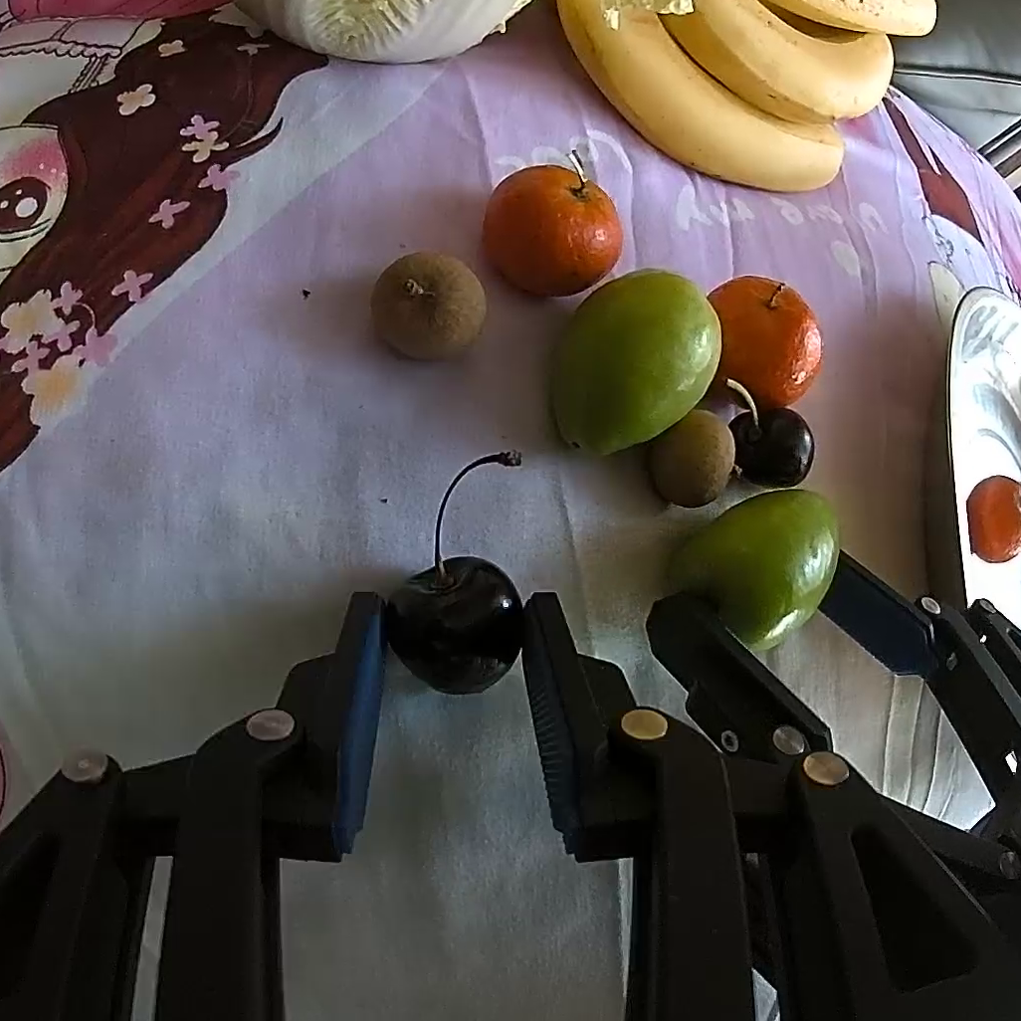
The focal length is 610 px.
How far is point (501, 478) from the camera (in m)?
0.148
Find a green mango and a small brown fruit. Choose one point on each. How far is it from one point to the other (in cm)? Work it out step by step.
Green mango: pixel (636, 361), depth ≈ 13.4 cm
Small brown fruit: pixel (426, 299), depth ≈ 13.5 cm
Difference in the image plane ≈ 5.0 cm
Depth difference = 13.5 - 13.4 = 0.1 cm
Distance = sqrt(difference in the image plane^2 + depth difference^2) = sqrt(5.0^2 + 0.1^2) = 5.0 cm
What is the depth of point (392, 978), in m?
0.105
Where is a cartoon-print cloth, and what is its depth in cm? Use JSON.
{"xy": [39, 433], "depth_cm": 12.2}
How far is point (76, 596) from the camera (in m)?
0.115
